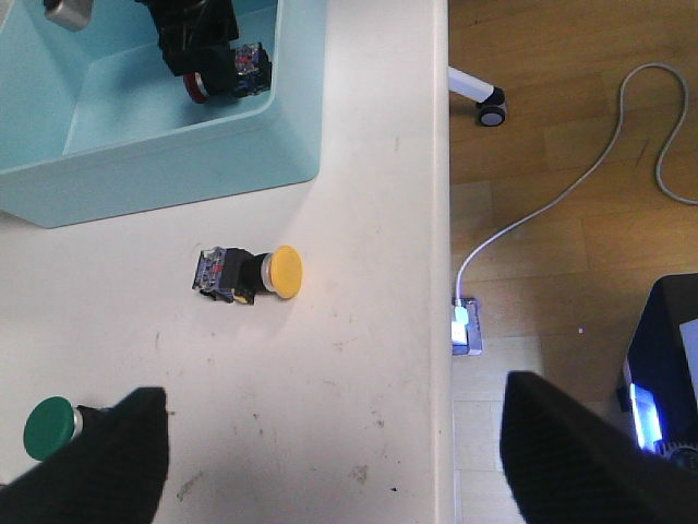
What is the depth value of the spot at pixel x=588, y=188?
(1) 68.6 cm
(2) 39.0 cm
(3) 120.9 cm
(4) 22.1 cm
(3)
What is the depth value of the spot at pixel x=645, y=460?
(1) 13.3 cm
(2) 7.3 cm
(2)
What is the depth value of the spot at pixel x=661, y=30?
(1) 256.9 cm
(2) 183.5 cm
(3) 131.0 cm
(3)
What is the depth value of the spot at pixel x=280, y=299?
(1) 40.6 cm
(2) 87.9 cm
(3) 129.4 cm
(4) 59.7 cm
(1)
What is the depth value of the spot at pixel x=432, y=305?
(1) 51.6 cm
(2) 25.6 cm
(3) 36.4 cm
(3)
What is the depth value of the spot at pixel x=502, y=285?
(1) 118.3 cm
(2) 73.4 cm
(1)
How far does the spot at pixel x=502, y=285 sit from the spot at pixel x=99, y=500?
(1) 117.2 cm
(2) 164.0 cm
(1)
